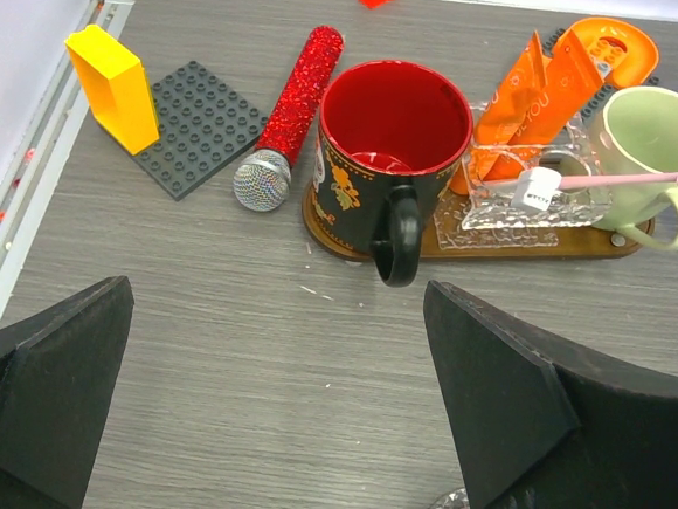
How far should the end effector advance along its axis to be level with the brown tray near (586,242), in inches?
Approximately 7.1 in.
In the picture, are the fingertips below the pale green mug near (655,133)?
Yes.
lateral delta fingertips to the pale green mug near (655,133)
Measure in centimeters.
Should be 30.6 cm to the right.
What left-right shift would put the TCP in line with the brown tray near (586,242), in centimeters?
About 25.7 cm to the right, I think.
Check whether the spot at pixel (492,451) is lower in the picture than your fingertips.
Yes.
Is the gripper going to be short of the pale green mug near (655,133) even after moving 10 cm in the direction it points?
yes
